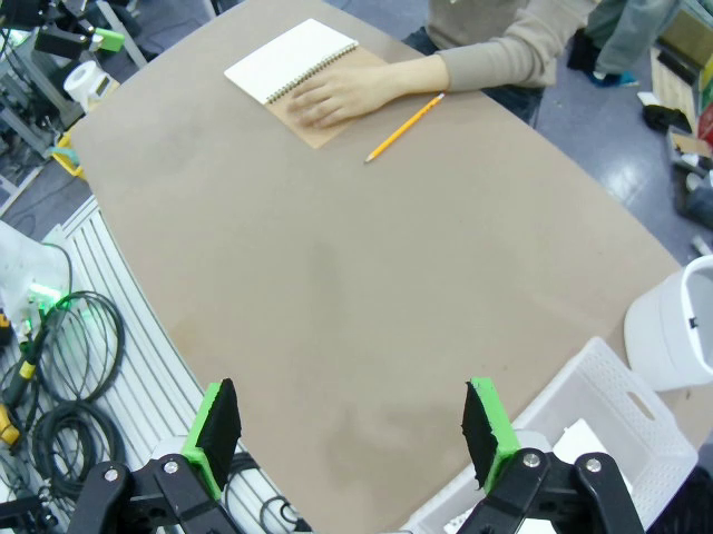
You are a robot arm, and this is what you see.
<question>Can you tell how much farther the camera is from the point at (134, 327) than from the point at (513, 246)?
[1] 9.4 centimetres [2] 17.5 centimetres [3] 5.0 centimetres</question>
<answer>2</answer>
<question>Looking at this photo, what's the depth of the point at (528, 130)?
[1] 29.6 centimetres [2] 55.3 centimetres</question>
<answer>2</answer>
<question>What distance is there between the point at (528, 130) and the point at (134, 327)?
[1] 75.6 centimetres [2] 22.0 centimetres [3] 40.8 centimetres [4] 11.9 centimetres</question>
<answer>1</answer>
<question>I'd like to know the distance between the point at (603, 127) and the point at (340, 376).
[1] 79.9 centimetres [2] 121.6 centimetres [3] 185.1 centimetres [4] 281.7 centimetres</question>
<answer>3</answer>
<question>If you stretched a string from the point at (642, 456) straight to the point at (263, 52), how long would it be?
[1] 88.9 centimetres [2] 42.5 centimetres</question>
<answer>1</answer>
<question>What's the range from the camera to the point at (263, 52)?
[1] 111.6 centimetres [2] 66.8 centimetres</question>
<answer>2</answer>
<question>depth of the point at (340, 376)
[1] 72.8 centimetres [2] 46.3 centimetres</question>
<answer>2</answer>
